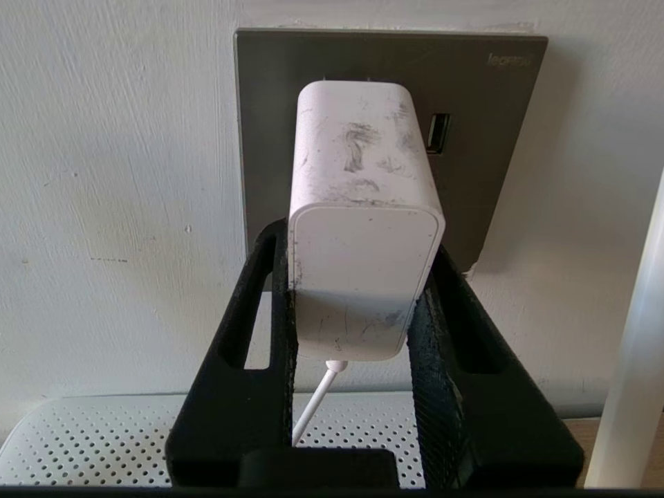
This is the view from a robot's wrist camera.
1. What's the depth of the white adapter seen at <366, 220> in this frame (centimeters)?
8.8
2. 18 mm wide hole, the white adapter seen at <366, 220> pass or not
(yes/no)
No
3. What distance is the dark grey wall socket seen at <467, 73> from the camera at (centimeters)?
12.9
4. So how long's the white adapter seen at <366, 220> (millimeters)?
70
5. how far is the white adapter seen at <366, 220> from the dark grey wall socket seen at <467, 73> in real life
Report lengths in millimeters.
70
